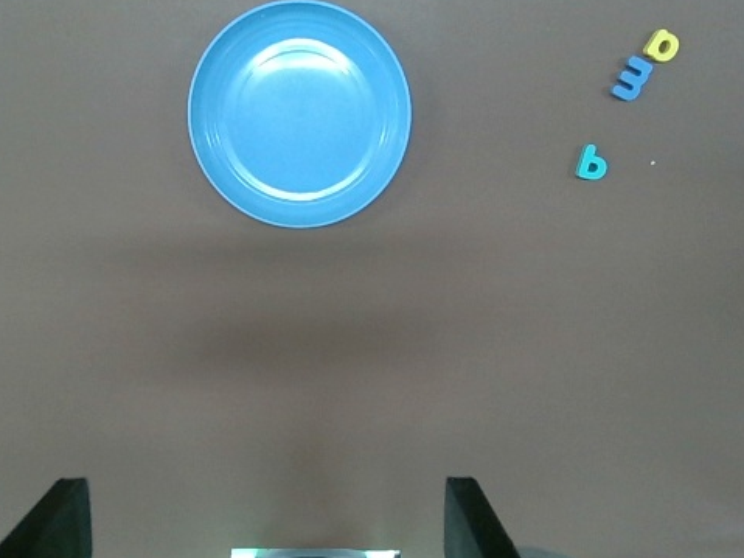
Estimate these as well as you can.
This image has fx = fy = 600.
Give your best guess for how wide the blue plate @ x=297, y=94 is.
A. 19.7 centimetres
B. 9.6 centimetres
A
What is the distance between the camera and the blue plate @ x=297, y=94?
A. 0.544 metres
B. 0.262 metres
A
